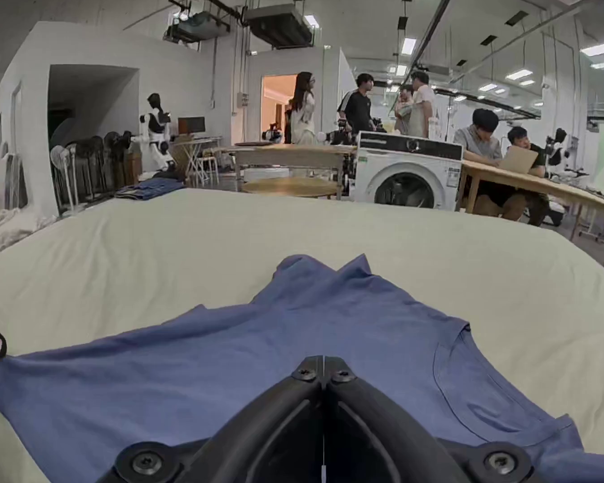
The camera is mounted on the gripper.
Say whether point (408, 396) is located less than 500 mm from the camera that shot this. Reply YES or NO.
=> YES
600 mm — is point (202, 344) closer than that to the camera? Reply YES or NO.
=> YES
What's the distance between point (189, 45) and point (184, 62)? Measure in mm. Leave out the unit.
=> 783
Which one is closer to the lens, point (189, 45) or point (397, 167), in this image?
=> point (397, 167)
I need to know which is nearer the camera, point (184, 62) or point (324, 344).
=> point (324, 344)
